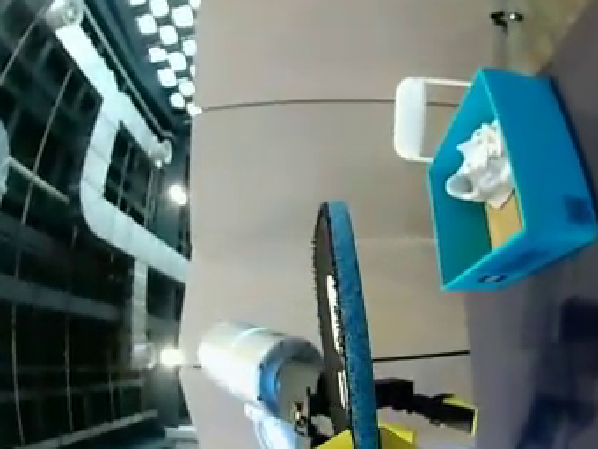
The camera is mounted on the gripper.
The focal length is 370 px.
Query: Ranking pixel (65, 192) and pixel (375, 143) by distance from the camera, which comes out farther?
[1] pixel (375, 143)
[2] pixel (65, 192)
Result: 2
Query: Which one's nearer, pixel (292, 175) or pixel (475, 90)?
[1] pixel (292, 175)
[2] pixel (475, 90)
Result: 2
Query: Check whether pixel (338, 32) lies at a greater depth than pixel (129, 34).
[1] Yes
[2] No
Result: 2
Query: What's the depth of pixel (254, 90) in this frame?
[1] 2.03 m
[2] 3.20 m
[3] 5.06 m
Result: 1
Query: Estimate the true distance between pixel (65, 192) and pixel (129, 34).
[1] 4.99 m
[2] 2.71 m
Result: 2
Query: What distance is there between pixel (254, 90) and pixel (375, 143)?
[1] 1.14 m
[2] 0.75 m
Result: 2
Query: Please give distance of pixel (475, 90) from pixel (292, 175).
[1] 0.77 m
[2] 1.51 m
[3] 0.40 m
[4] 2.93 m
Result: 2
